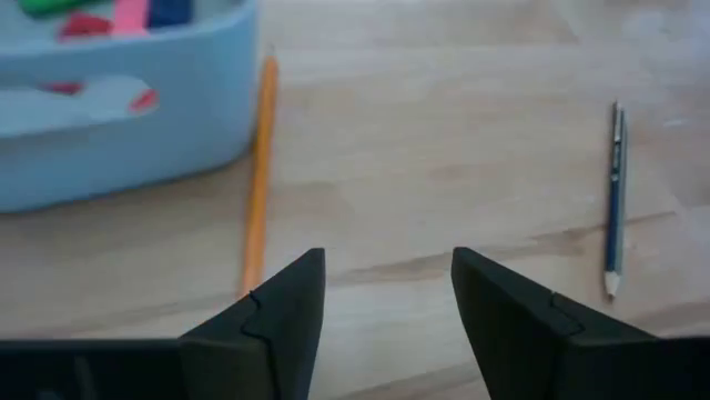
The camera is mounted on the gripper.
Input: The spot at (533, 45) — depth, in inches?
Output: That's 10.3 in.
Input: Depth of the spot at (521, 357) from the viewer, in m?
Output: Its depth is about 0.070 m.
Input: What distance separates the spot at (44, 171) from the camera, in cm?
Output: About 13.0 cm from the camera.
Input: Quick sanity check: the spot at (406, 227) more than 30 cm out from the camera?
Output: No.
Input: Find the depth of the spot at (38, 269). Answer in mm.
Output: Approximately 139 mm.
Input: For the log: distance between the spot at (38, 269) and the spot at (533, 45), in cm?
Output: That's roughly 31.7 cm.
